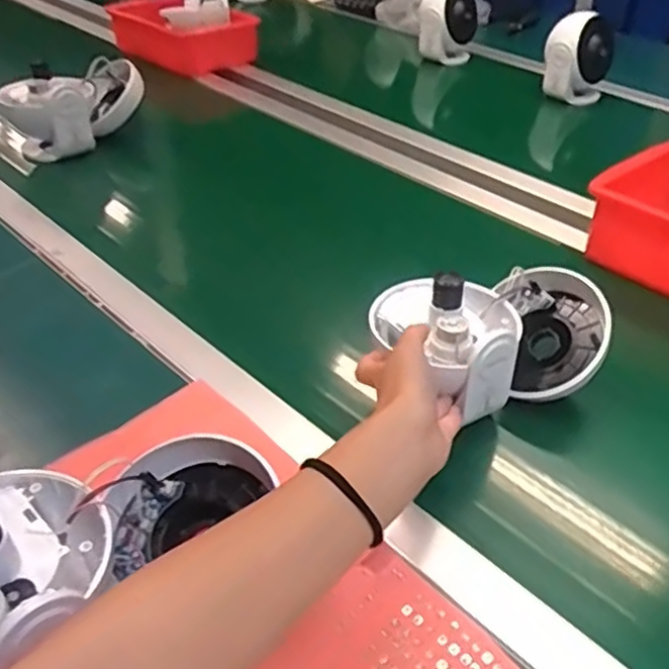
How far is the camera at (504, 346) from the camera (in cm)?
56.4
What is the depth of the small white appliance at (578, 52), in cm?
117.9
